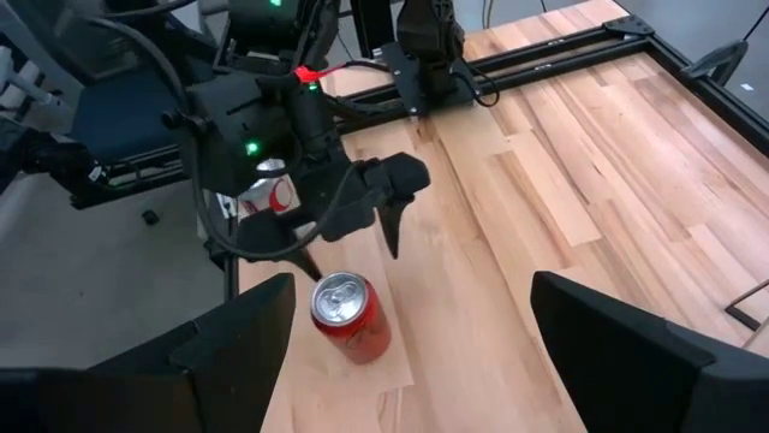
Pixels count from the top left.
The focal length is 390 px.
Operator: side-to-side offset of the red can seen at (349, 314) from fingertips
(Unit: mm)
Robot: Left by 39 millimetres
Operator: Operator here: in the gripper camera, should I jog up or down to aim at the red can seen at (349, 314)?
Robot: Down
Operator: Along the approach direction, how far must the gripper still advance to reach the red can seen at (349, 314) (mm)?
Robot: 199 millimetres
